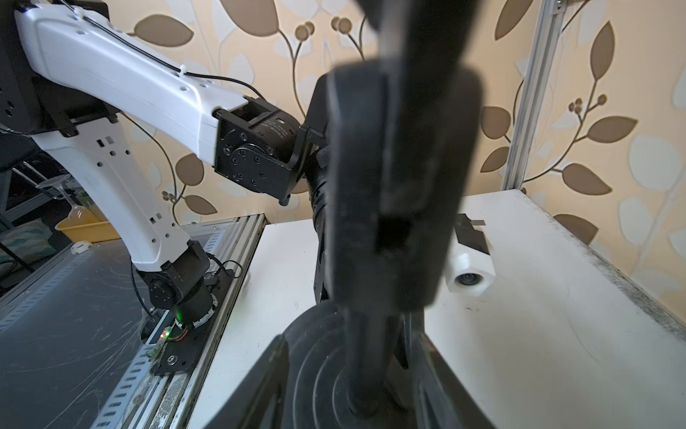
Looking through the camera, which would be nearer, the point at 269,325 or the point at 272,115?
the point at 272,115

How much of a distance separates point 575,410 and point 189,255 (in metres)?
0.570

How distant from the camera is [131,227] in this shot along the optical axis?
348mm

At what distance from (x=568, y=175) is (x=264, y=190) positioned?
61.8cm

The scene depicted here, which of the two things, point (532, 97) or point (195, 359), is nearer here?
point (195, 359)

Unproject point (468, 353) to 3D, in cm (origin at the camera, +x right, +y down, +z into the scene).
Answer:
(18.2, 18.7, 36.0)

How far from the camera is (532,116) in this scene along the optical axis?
1.896 feet

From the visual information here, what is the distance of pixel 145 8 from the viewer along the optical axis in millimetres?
510

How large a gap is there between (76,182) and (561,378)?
66.6cm

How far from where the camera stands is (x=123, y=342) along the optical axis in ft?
1.519

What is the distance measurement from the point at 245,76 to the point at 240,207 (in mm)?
343

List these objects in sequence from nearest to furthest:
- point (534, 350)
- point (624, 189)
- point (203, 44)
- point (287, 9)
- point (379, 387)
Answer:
point (379, 387) → point (534, 350) → point (624, 189) → point (287, 9) → point (203, 44)

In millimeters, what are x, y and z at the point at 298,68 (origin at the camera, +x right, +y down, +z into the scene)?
(-102, -313, 559)

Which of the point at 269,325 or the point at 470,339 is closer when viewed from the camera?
the point at 470,339

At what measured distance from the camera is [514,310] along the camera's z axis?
0.398 m

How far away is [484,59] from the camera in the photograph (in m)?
0.542

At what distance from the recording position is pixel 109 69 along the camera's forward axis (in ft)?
0.723

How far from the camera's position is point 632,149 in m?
0.389

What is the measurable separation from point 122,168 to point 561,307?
2.190 feet

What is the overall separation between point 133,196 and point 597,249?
791 mm

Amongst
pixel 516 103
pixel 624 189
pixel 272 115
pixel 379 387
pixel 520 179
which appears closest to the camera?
pixel 379 387

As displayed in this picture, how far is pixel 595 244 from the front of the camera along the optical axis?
0.472 meters

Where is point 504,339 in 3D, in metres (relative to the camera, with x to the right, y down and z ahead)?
(0.239, 0.172, 0.366)
